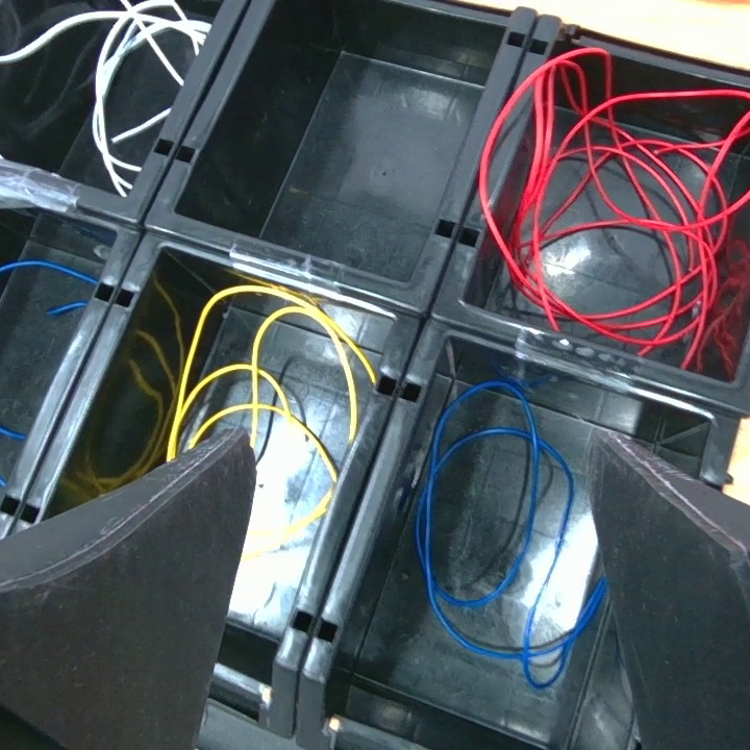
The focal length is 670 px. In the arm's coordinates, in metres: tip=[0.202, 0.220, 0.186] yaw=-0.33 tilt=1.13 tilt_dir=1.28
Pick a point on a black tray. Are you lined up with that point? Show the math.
Black tray: pixel (358, 92)
Where the gripper would land if lowered straight down: (454, 498)
Error right in the picture ≈ -0.047 m
Error up in the picture ≈ 0.215 m
Picture right, in the arm's axes = (cos(yaw), sin(yaw)) = (cos(-0.33), sin(-0.33)) = (0.946, -0.324)
Picture up, in the arm's axes = (-sin(yaw), cos(yaw)) = (0.324, 0.946)
Move = error right · picture right + error up · picture up = -0.047 · (0.946, -0.324) + 0.215 · (0.324, 0.946) = (0.025, 0.219) m
Target = tip + move = (0.202, 0.220) + (0.025, 0.219) = (0.227, 0.439) m
Length of the move = √(0.025² + 0.219²) = 0.220 m
Lined up (within 0.02 m)? 0.220 ≥ 0.02, so no
